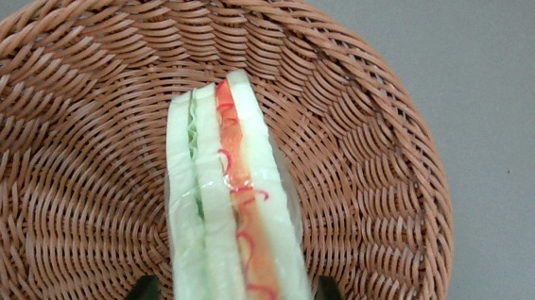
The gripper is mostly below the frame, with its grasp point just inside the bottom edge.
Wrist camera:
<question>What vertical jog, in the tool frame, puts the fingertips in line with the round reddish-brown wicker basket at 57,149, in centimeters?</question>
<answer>Move the gripper 5.6 centimeters up.</answer>
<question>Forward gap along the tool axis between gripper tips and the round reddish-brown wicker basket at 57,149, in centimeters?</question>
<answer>7.3 centimeters more.</answer>
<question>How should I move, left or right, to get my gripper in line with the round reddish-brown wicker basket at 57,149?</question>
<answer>Left.</answer>
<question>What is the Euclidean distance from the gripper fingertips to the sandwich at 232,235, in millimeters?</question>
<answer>Close to 41 millimeters.</answer>
